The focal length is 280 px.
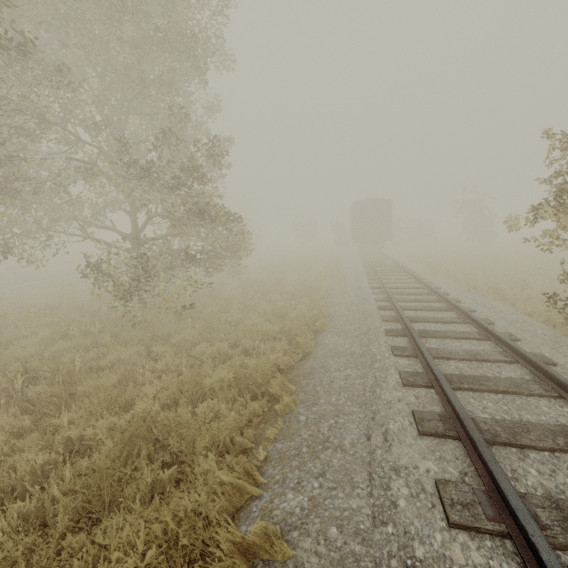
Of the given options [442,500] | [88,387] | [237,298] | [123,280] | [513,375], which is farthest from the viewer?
[237,298]

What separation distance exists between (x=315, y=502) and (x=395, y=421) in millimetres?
1429

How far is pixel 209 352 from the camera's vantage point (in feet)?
21.4

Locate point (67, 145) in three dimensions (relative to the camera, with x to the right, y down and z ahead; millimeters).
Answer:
(-7038, -4476, 9211)

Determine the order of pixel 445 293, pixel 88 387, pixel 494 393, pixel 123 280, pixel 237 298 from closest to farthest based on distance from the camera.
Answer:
pixel 494 393
pixel 88 387
pixel 123 280
pixel 445 293
pixel 237 298

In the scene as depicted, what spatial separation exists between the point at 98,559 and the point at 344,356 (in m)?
4.36

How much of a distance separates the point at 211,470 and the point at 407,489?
7.08 ft

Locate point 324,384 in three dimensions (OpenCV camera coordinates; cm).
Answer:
(66, 165, 466)

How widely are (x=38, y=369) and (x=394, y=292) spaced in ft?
32.8

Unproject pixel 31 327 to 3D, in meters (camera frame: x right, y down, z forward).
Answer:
(-7.34, 1.28, 8.26)

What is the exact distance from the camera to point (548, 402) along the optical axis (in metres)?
3.71

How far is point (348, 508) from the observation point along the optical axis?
8.39 feet

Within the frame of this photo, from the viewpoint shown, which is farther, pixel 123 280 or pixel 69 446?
pixel 123 280

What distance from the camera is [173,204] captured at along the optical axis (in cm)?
815

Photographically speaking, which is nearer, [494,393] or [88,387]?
[494,393]

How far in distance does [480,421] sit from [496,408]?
0.51 metres

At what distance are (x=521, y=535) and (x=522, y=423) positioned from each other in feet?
5.16

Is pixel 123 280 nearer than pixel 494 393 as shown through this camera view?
No

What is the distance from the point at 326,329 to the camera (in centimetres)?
734

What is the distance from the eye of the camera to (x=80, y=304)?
10438 mm

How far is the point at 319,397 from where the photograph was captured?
171 inches

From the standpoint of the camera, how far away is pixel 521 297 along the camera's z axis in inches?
385
